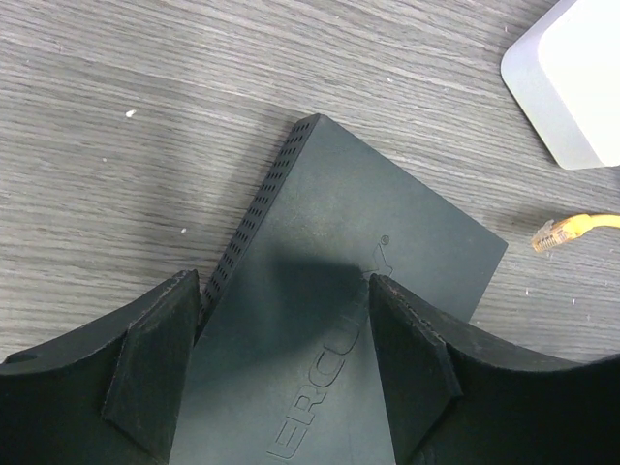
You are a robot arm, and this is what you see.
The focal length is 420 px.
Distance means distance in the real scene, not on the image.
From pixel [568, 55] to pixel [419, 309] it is 0.14 meters.
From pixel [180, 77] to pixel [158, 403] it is 0.11 meters.
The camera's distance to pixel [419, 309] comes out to 0.11 meters.
